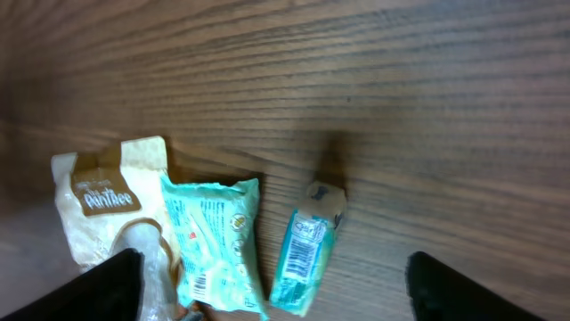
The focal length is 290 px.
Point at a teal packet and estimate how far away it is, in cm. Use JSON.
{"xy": [309, 239], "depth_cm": 16.2}
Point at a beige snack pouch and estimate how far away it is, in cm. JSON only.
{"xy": [109, 199], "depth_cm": 26.5}
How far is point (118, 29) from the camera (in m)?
0.233
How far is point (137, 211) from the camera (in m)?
0.263
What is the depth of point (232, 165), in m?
0.229
